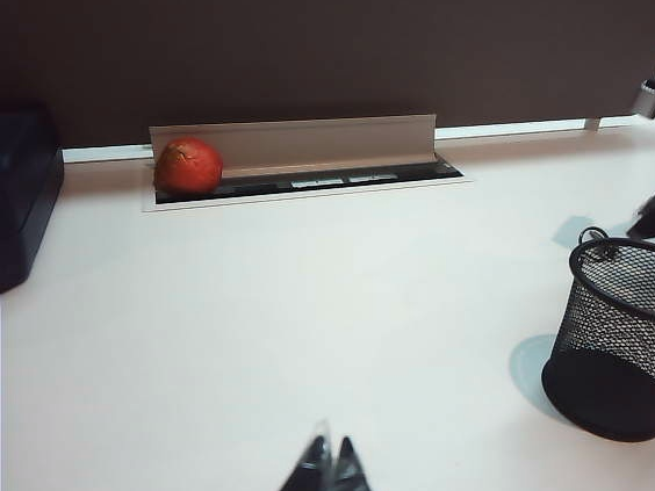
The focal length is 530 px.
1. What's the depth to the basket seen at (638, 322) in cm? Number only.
28.4
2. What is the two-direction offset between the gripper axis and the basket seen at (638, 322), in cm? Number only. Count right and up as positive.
[+14.5, -9.3]
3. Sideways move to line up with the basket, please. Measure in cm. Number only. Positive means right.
+14.5
